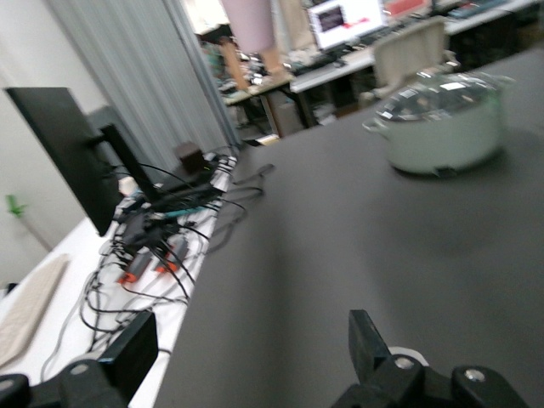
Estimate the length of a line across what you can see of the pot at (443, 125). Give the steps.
Physical span ≈ 20.2 cm
Opposite edges: (437, 174), (439, 75)
Span in the image = √((439 - 437)² + (174 - 75)²) = 99 px
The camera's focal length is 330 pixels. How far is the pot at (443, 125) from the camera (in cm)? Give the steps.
Depth = focal length · physical span / span in the image = 330 · 20.2 / 99 = 67.3 cm
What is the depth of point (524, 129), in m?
0.722
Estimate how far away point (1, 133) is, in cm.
195.1
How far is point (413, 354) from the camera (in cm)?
39.3
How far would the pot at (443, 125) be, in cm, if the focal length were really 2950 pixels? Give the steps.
Depth = focal length · physical span / span in the image = 2950 · 20.2 / 99 = 601.9 cm
